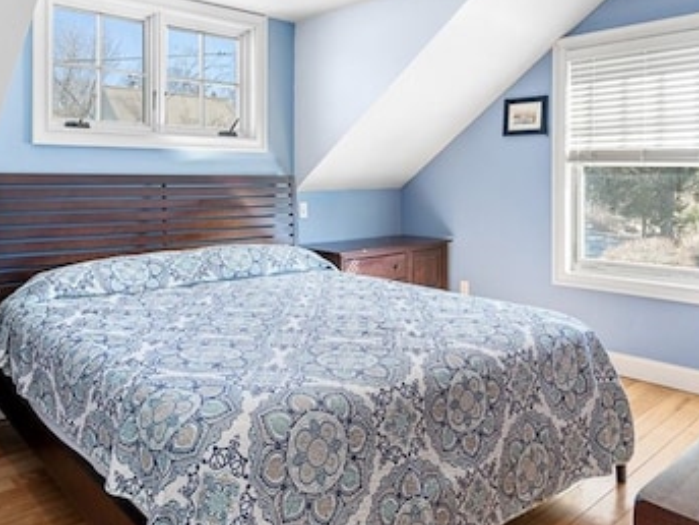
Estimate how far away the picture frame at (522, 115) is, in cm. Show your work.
Opposite edges: (502, 116), (548, 116)
Real size ≈ 29.9 cm
Size in pixels = 548 − 502 = 46 px
Focal length ≈ 610 px
Distance from the camera = focal length × real size ÷ size in pixels = 610 × 29.9 ÷ 46 = 396.5 cm
